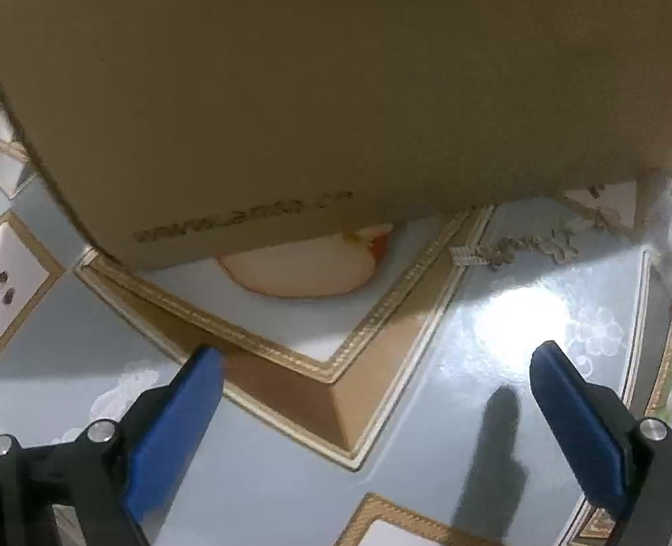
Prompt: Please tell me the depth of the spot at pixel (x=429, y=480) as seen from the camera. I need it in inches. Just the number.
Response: 4.2

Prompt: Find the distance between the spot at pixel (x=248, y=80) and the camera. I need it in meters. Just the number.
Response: 0.085

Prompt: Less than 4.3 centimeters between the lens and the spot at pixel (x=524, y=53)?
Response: no

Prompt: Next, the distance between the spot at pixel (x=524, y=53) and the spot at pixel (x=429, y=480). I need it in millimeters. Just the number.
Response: 126

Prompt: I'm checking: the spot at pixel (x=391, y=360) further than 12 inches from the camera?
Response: no

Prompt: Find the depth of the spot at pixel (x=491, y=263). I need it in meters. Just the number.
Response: 0.144

